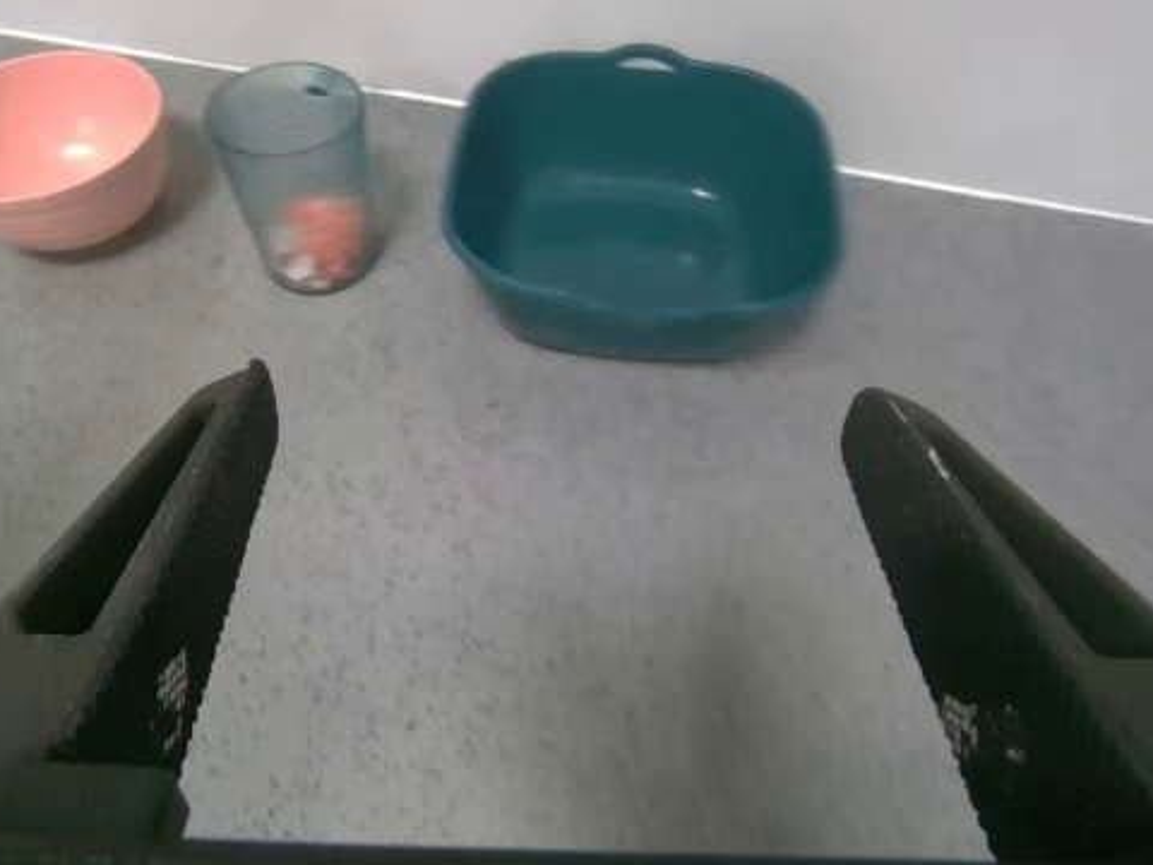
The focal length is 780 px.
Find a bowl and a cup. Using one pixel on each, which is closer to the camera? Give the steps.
Bowl: at (37, 147), depth ≈ 51.1 cm
Cup: at (291, 176), depth ≈ 40.5 cm
Compare the depths: 40.5 < 51.1
Answer: cup
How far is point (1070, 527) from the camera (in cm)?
39.7
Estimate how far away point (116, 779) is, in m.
0.064
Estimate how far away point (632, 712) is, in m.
0.346
